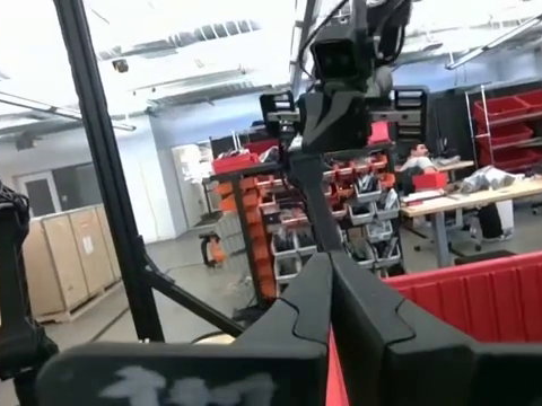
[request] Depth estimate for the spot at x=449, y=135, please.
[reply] ~442cm
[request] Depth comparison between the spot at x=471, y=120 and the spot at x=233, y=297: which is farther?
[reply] the spot at x=471, y=120
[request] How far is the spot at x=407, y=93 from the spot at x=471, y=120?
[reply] ~475cm
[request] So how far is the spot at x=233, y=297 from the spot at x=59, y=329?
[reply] ~171cm
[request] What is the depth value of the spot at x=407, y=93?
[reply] ~35cm
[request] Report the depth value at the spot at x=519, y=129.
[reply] ~406cm
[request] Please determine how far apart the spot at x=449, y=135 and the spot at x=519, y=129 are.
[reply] ~76cm
